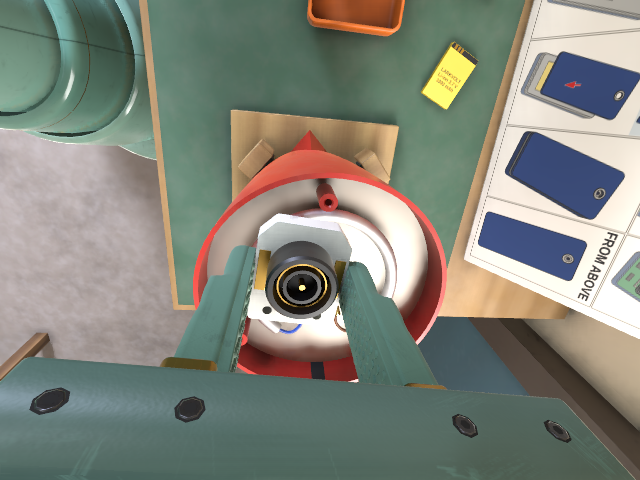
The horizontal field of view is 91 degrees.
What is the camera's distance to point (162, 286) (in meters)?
1.31

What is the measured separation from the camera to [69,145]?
3.480 ft

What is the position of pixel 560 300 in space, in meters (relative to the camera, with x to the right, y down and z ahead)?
(0.257, 0.065, 0.339)

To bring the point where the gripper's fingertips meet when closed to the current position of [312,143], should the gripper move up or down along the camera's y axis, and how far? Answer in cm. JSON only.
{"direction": "up", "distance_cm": 11.1}

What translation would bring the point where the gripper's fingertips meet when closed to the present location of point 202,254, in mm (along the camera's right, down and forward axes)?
(-54, -7, 22)

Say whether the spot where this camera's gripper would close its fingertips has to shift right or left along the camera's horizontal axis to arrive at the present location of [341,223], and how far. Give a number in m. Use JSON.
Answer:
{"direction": "right", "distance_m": 0.024}

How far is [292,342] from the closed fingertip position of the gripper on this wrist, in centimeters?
10.0

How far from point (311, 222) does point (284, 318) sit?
0.05 m

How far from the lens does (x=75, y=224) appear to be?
1.17 meters

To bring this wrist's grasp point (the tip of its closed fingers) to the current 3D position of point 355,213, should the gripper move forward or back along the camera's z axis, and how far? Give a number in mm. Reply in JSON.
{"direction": "forward", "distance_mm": 43}

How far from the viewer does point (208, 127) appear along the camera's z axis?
0.33m

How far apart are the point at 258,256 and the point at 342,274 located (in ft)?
0.13

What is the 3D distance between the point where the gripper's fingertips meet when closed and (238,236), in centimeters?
6.1

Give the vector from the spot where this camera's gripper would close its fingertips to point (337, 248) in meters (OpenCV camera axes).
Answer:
(0.018, -0.012, -0.011)

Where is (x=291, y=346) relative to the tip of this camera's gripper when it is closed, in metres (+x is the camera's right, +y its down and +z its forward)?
(-0.011, 0.063, 0.082)

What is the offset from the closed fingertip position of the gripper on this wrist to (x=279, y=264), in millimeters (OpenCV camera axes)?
(-6, -6, -28)

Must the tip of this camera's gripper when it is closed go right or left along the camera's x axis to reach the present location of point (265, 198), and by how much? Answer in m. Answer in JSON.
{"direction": "left", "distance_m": 0.022}

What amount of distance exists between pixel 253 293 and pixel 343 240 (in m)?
0.05

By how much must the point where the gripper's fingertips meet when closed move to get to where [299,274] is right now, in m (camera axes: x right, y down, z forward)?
(0.001, -0.001, -0.017)

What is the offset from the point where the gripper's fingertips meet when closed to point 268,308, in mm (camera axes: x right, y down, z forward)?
(-15, 18, 3)
